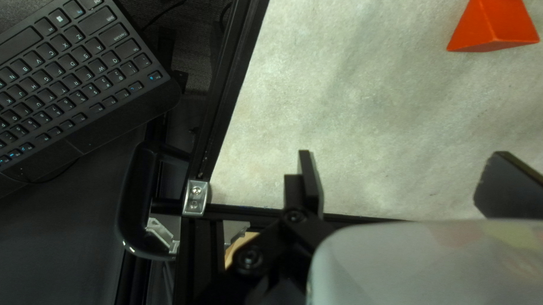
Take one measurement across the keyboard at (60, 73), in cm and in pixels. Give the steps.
Real size ≈ 18.1 cm
Endpoints: (30, 16), (98, 145)
Size in the image = √((98 - 30)² + (145 - 16)²) = 146 px
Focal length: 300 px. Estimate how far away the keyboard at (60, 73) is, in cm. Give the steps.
Distance = focal length · real size / size in the image = 300 · 18.1 / 146 = 37.2 cm
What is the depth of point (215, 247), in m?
0.273
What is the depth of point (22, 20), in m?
0.313
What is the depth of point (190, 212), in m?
0.282
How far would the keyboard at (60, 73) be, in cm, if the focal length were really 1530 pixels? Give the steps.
Distance = focal length · real size / size in the image = 1530 · 18.1 / 146 = 189.7 cm
